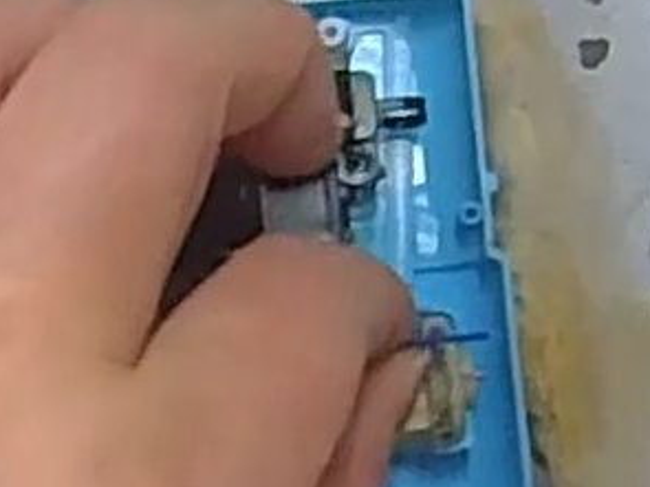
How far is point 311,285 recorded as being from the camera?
17.7cm

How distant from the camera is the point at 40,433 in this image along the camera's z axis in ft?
0.493

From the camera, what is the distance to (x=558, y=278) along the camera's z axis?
0.235 m

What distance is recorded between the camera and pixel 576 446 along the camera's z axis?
23.2cm

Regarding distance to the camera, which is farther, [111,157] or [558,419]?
[558,419]

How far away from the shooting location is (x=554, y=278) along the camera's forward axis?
0.234 meters

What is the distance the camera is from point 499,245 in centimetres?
23.1

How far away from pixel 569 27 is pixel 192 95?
13.0cm

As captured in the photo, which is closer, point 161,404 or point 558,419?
point 161,404

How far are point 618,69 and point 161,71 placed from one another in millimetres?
135

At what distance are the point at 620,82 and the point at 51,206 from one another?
14.6 cm

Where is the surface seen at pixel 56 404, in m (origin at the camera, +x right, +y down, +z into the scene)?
(-0.026, 0.016, 0.152)

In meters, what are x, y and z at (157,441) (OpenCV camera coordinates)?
(-0.017, 0.020, 0.153)

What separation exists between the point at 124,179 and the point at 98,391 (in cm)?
2.2

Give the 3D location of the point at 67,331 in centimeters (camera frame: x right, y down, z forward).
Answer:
(-2.6, 0.9, 15.5)

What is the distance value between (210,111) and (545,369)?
0.293 feet

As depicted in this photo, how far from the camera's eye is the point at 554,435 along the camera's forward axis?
0.232 meters

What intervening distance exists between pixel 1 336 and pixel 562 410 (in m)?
0.106

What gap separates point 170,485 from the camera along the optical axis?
0.495ft

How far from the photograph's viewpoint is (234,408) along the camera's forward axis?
0.523 feet
